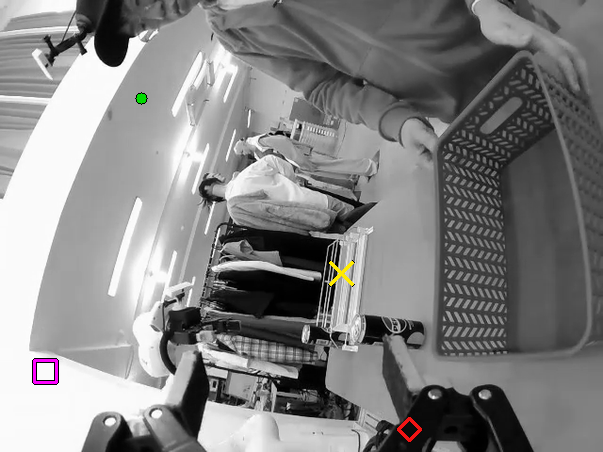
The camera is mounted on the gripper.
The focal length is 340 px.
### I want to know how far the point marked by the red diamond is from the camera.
around 8.0 cm

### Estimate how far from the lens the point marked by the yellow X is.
around 124.1 cm

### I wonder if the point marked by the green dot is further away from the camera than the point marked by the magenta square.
yes

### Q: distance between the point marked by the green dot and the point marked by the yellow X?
around 263.9 cm

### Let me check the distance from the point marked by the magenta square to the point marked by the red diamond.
around 196.5 cm

